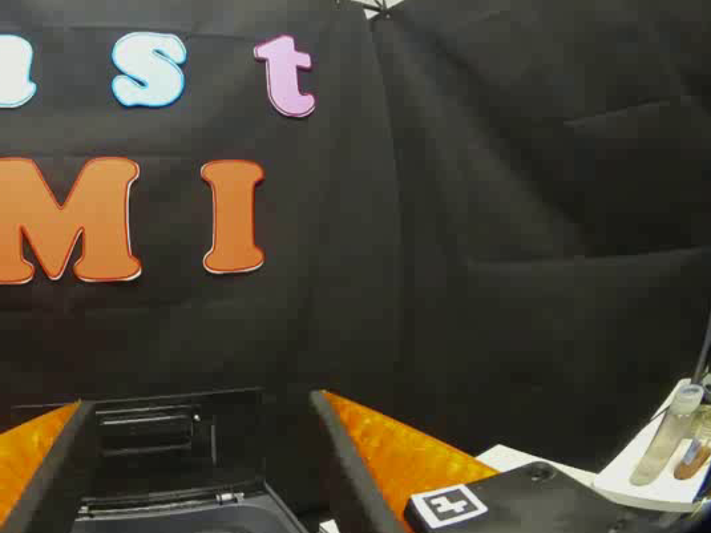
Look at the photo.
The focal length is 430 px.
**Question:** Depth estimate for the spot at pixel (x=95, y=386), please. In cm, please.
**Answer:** Somewhere near 83.3 cm.

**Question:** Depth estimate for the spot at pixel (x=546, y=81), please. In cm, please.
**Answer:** Somewhere near 98.3 cm.

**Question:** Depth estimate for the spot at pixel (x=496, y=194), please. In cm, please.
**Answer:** Somewhere near 115.2 cm.

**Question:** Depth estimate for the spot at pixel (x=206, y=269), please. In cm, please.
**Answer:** Somewhere near 99.9 cm.

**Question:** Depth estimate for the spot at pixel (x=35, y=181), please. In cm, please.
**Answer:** Somewhere near 71.8 cm.

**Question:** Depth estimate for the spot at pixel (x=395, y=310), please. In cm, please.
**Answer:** Somewhere near 138.9 cm.

